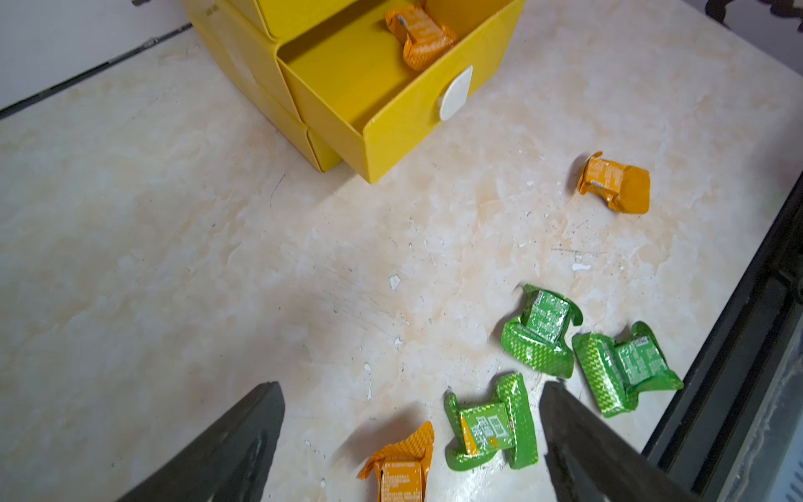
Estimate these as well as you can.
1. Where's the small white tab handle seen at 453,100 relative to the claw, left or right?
right
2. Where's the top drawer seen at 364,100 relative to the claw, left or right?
left
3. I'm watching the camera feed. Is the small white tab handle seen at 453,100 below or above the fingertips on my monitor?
above
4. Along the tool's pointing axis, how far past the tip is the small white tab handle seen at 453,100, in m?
0.191m
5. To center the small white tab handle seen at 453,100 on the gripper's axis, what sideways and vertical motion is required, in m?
right 0.040m, up 0.080m
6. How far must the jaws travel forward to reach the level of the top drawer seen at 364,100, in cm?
22.1cm
